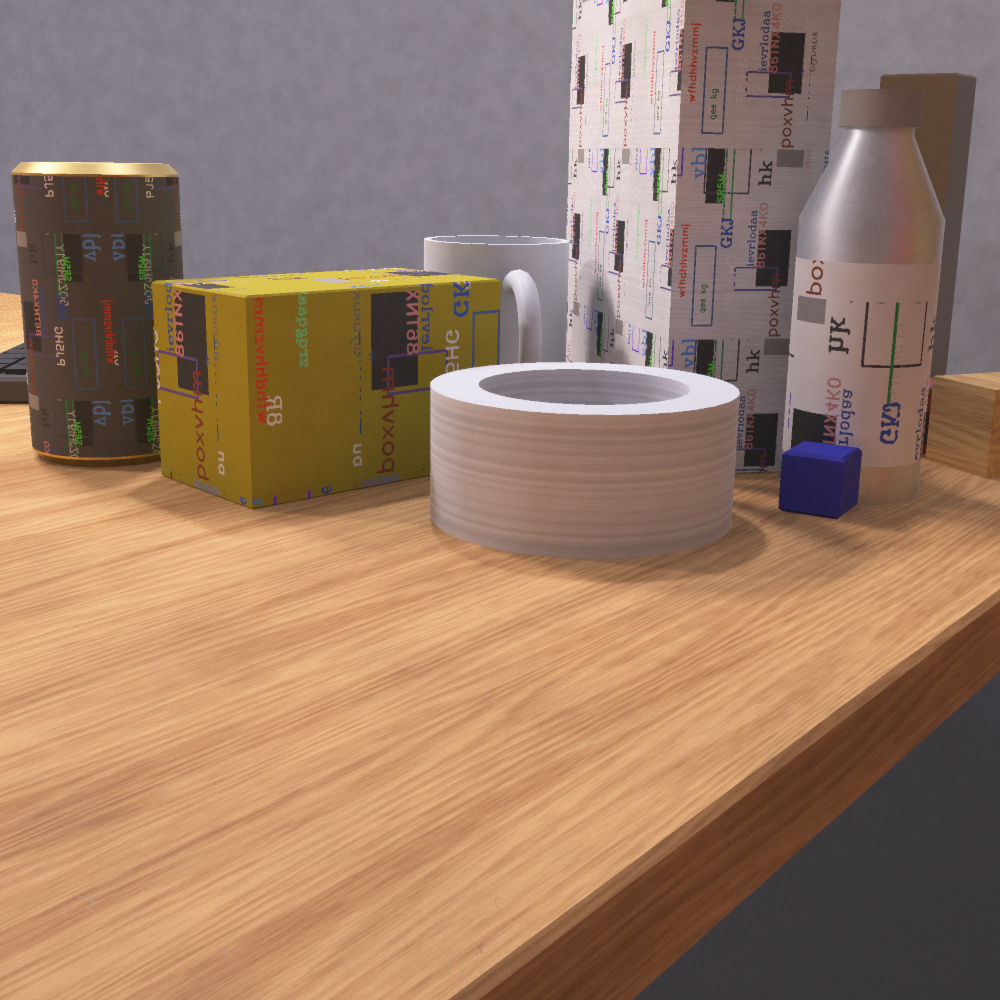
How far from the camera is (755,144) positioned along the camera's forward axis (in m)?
0.51

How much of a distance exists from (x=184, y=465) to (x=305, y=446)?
0.06 m

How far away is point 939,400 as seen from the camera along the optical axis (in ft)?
1.87

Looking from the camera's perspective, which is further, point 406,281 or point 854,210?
point 406,281

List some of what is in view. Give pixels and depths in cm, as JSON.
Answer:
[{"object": "block", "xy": [820, 479], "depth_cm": 47.9}]

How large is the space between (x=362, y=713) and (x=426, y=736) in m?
0.02

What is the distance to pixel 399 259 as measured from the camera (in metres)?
4.29

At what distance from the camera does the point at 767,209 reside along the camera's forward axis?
1.708 feet

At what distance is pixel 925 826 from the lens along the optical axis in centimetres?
164.2

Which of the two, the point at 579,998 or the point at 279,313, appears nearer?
the point at 579,998

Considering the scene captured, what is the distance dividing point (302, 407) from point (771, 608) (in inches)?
7.70

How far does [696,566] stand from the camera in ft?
1.38

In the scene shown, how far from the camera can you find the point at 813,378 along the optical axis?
49.9 centimetres

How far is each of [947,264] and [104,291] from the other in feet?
7.53

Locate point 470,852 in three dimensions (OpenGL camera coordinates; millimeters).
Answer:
(-6, -66, -245)

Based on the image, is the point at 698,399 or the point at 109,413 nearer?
the point at 698,399

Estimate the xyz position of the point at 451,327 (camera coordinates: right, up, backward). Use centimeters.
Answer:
(-2.0, 7.0, -52.6)

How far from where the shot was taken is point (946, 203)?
2.48m
